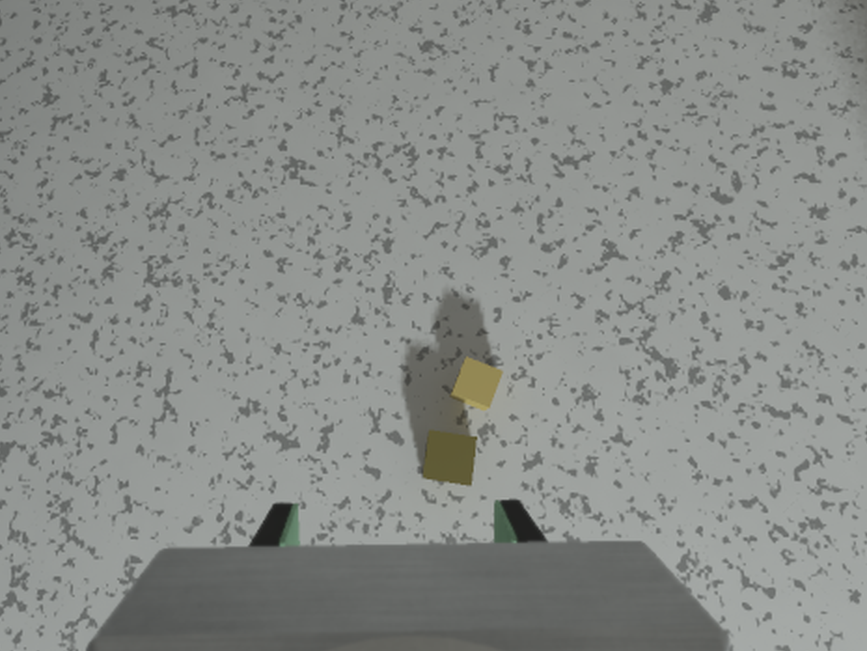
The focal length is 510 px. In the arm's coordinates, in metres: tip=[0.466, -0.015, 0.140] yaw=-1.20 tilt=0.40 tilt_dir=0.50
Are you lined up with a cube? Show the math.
Cube: pixel (450, 457)
Where the gripper would land: (405, 485)
Error right in the picture ≈ 0.031 m
Error up in the picture ≈ 0.019 m
Picture right, in the arm's axes = (cos(yaw), sin(yaw)) = (cos(-1.20), sin(-1.20)) = (0.362, -0.932)
Picture up, in the arm's axes = (-sin(yaw), cos(yaw)) = (0.932, 0.362)
Move = error right × picture right + error up × picture up = 0.031 × (0.362, -0.932) + 0.019 × (0.932, 0.362) = (0.029, -0.022) m
Goal = tip + move = (0.466, -0.015) + (0.029, -0.022) = (0.495, -0.037) m
Distance to move = √(0.029² + (-0.022)²) = 0.036 m
Lined up (within 0.02 m)? 0.036 ≥ 0.02, so no
